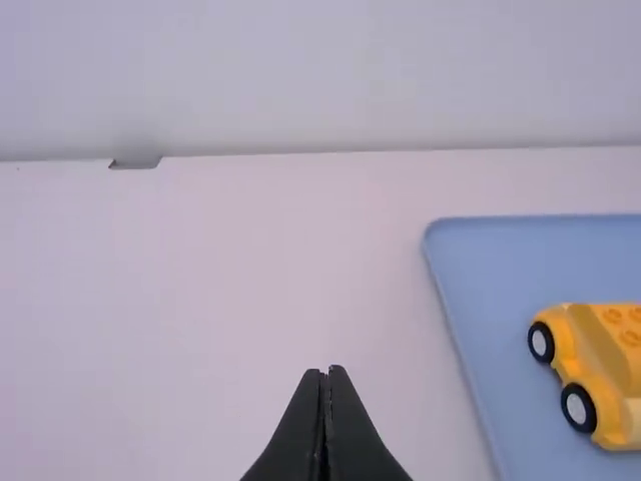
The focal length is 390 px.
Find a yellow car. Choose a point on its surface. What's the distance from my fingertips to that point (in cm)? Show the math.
Where the fingertips would meet: pixel (324, 389), depth ≈ 9.5 cm
Yellow car: pixel (588, 341), depth ≈ 24.6 cm
Ahead = object depth − fingertip depth = 24.6 − 9.5 = 15.1 cm
Right of the fingertips ≈ 16.8 cm
Down from the fingertips ≈ 2.6 cm
Total distance = √(ahead² + right² + down²) = √(15.1² + 16.8² + 2.6²) = 22.7 cm
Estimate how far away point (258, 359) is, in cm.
29.1
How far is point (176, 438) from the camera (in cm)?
24.7
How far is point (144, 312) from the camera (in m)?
0.33
